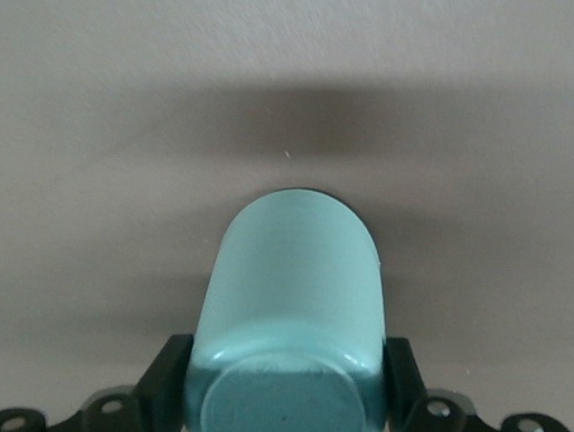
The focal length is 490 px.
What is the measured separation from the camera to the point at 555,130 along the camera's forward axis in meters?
0.18

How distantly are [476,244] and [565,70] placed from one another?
0.256 feet

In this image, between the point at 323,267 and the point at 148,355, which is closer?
the point at 323,267

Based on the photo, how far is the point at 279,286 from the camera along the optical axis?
5.65 inches

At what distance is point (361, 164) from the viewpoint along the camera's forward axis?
195 mm

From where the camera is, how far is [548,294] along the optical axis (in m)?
0.21

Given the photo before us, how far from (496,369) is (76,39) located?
0.23 m

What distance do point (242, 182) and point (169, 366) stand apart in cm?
8.3

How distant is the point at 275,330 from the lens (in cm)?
12.9

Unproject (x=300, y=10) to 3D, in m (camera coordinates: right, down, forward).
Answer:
(0.005, -0.077, 0.178)

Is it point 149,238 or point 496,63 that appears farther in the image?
point 149,238

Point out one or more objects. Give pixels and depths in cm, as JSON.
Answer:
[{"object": "mint cup", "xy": [294, 283], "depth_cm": 14.5}]

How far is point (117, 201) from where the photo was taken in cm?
20.6

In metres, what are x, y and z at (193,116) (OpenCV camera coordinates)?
(-0.036, -0.039, 0.193)

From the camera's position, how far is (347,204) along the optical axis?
0.20 m

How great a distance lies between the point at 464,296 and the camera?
0.21 meters

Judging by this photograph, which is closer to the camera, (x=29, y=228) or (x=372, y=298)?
(x=372, y=298)

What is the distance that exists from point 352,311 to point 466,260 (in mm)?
85
